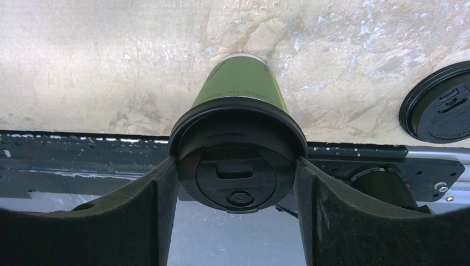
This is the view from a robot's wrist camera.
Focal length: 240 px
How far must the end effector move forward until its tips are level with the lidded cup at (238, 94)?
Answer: The approach depth from the fingertips to the lidded cup at (238, 94) is about 0.023 m.
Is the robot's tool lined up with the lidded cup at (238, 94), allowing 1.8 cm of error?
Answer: no
